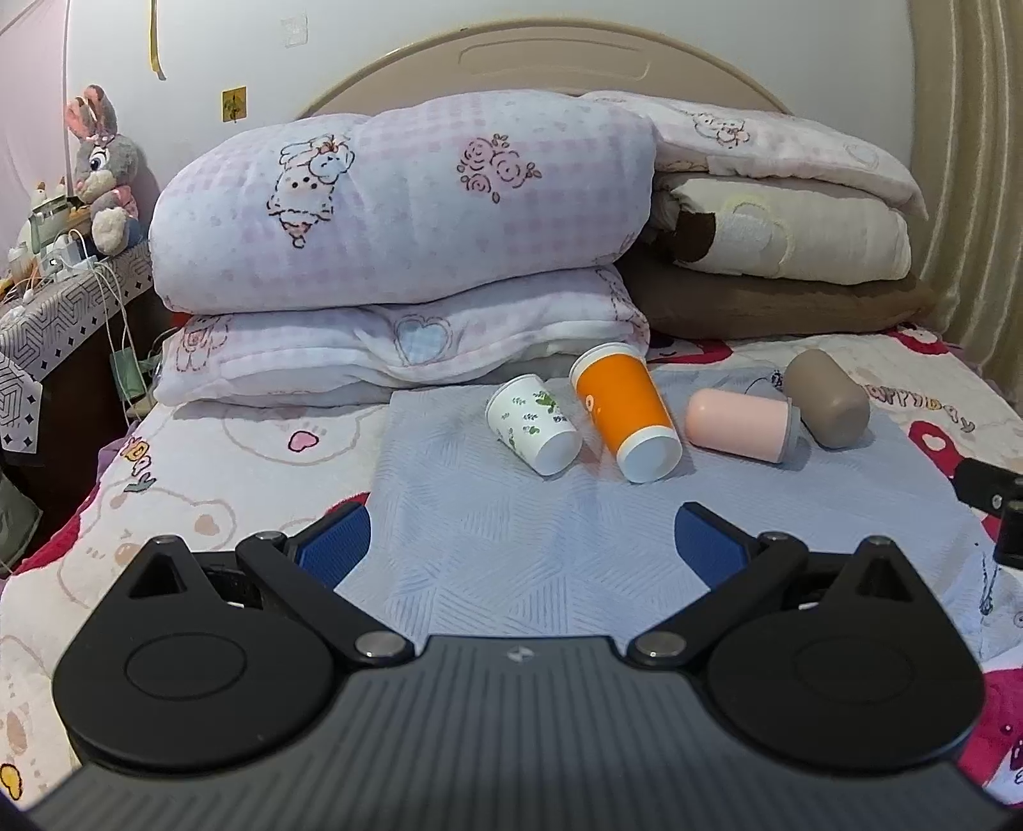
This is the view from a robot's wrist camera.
### The orange paper cup — how wide is it in reality? Reply in plain English.
It measures about 68 mm.

### If you measured straight from the pale blue cloth at (481, 546) to the orange paper cup at (612, 382) with a ruler, what would you get? Reply in plain English.
Somewhere around 204 mm.

### The pale blue cloth — depth? Reply in plain English.
I'd say 378 mm.

### Find the distance between the orange paper cup and the camera. Reply in plain English.
That's 464 mm.

